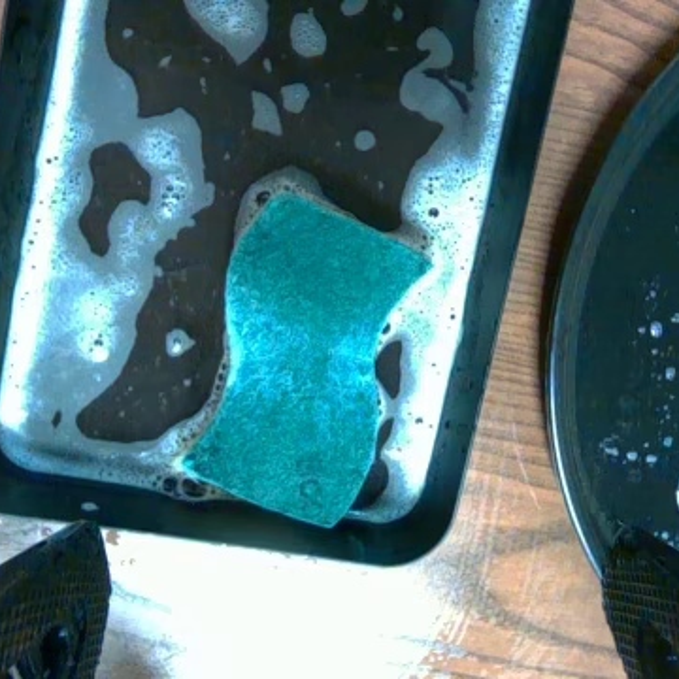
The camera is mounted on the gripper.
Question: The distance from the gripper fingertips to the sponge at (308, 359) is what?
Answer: 141 millimeters.

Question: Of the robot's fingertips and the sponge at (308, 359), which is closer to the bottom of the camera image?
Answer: The robot's fingertips.

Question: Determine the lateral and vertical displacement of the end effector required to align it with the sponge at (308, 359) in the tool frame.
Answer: Left by 18 millimeters, down by 37 millimeters.

